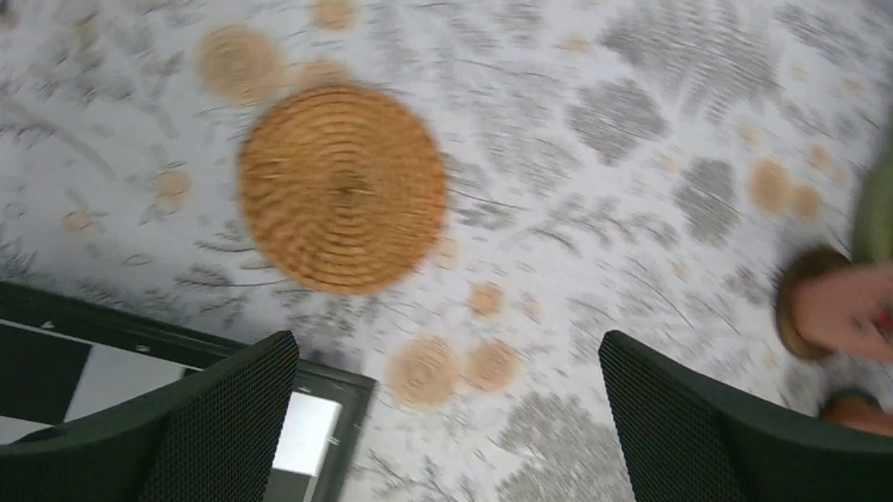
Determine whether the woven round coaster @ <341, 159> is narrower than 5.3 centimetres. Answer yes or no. No.
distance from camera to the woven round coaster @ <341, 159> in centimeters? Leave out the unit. 26
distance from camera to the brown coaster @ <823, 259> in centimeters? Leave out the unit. 39
